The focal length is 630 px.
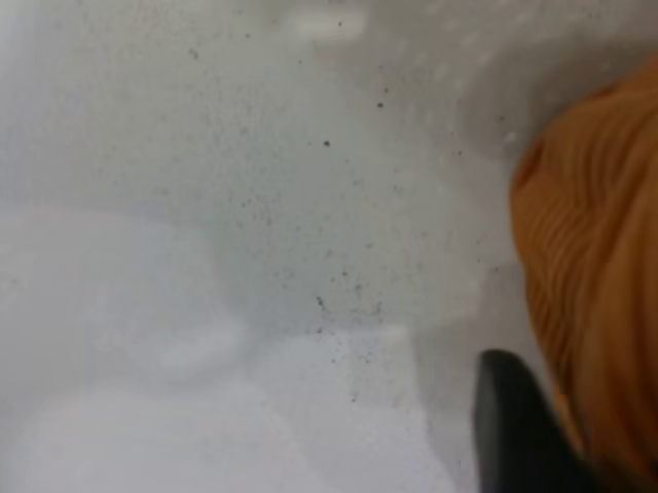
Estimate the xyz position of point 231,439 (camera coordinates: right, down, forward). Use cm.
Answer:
(-3.1, 5.5, 18.8)

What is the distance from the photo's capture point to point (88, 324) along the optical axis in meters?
0.163

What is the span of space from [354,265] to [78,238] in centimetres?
7.0

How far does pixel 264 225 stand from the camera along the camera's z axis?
162 mm

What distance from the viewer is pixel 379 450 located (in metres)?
0.202

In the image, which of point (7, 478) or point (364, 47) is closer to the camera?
point (364, 47)

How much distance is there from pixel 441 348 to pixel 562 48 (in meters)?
0.089

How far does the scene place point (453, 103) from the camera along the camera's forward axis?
15.9cm

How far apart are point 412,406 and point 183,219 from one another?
9.3 cm

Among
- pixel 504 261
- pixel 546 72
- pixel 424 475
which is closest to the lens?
pixel 546 72

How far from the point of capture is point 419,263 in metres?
0.176

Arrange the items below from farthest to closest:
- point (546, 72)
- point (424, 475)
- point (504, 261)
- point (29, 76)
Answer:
point (424, 475), point (504, 261), point (546, 72), point (29, 76)

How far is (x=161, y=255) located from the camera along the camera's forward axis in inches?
6.28

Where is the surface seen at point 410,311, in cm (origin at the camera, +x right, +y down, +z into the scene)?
(2.2, 1.7, 18.2)

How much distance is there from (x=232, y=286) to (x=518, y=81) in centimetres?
9.0

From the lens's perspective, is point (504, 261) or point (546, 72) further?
point (504, 261)

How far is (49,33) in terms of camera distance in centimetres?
13.4

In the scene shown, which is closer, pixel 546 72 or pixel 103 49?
pixel 103 49

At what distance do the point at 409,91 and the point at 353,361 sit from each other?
79 millimetres

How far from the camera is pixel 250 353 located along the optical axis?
0.177 meters

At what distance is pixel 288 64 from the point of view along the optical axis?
14.6cm

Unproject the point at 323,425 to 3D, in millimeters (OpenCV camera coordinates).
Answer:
(-4, 53, 193)

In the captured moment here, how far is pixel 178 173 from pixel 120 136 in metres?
0.015
